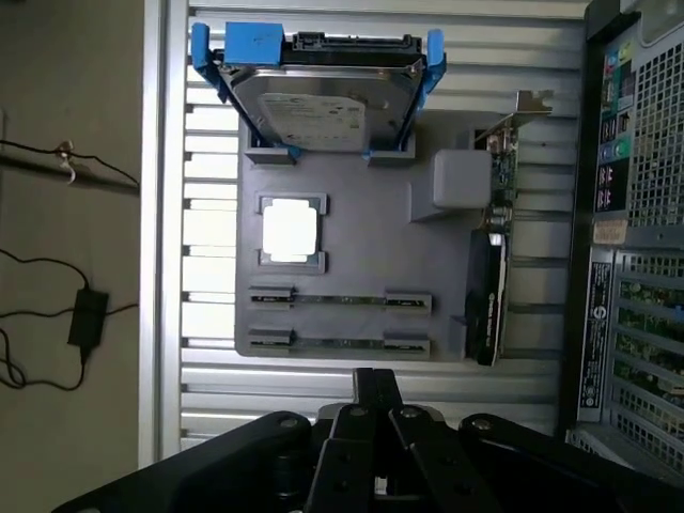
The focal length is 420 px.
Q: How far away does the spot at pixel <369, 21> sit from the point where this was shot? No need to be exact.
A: In camera coordinates, the spot at pixel <369, 21> has a depth of 35 cm.
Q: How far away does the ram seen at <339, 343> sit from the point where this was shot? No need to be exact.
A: In camera coordinates, the ram seen at <339, 343> has a depth of 35 cm.
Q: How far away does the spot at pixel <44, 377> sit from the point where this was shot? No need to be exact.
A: In camera coordinates, the spot at pixel <44, 377> has a depth of 125 cm.
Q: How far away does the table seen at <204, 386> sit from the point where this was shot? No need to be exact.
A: In camera coordinates, the table seen at <204, 386> has a depth of 37 cm.
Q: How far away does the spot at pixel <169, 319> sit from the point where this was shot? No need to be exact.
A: In camera coordinates, the spot at pixel <169, 319> has a depth of 36 cm.
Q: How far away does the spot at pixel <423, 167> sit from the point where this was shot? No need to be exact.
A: In camera coordinates, the spot at pixel <423, 167> has a depth of 34 cm.
